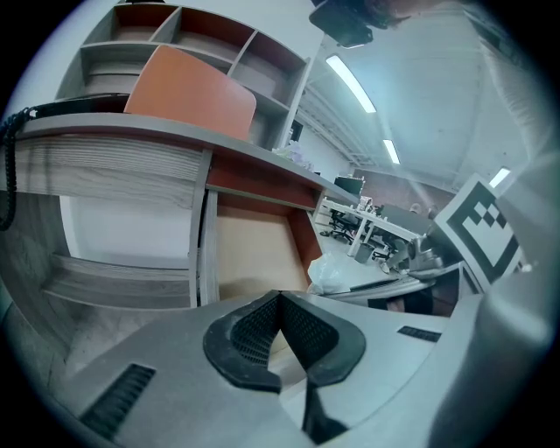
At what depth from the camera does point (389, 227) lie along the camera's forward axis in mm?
1561

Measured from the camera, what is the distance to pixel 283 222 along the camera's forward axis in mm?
290

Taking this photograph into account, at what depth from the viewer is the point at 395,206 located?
1.53 m

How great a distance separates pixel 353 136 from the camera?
2910mm

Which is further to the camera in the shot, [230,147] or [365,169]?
[365,169]

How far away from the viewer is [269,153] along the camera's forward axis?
128 mm

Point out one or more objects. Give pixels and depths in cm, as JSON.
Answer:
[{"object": "wad", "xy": [332, 274], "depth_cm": 11.3}]

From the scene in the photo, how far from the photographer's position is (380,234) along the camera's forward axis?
2819 mm

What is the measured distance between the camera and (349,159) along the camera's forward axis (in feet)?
14.20

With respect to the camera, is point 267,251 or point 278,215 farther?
point 278,215

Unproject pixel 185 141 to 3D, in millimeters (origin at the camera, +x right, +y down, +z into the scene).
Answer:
(-95, -82, 101)

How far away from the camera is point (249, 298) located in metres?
0.09

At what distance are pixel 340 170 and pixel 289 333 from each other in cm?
536.9

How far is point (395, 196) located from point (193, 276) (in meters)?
5.35

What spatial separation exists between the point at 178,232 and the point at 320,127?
407.5 cm

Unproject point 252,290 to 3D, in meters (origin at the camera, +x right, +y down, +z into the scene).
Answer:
(-0.041, 0.100, 0.180)
